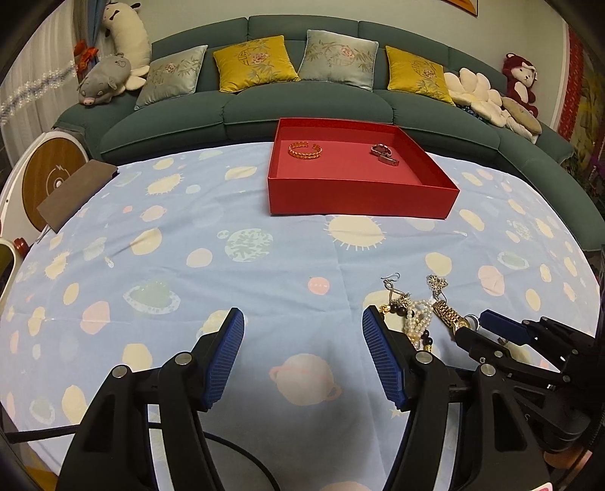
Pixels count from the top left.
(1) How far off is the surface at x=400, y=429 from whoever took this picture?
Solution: 0.124 m.
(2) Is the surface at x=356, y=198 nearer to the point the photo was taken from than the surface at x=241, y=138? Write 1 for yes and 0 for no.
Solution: 1
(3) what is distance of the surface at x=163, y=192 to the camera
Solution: 0.312 m.
